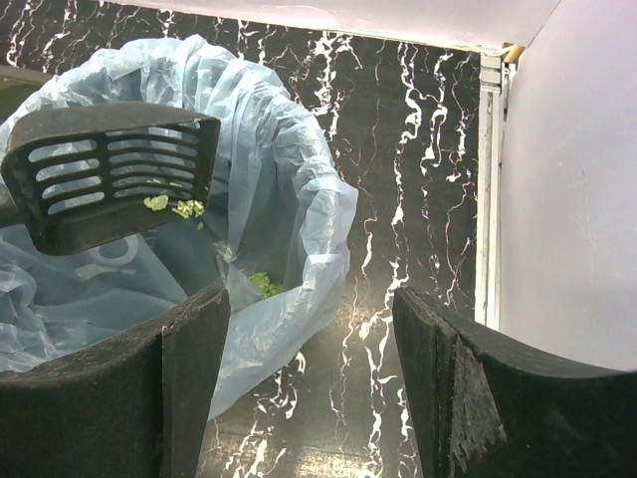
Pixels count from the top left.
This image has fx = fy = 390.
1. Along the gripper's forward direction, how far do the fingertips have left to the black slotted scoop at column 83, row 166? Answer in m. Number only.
0.097
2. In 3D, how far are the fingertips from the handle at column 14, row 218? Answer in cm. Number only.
17.9
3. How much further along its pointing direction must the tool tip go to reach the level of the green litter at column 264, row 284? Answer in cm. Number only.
19.4
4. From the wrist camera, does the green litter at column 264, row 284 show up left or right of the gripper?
left
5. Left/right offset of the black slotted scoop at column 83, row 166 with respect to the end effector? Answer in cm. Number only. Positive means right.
-12.7
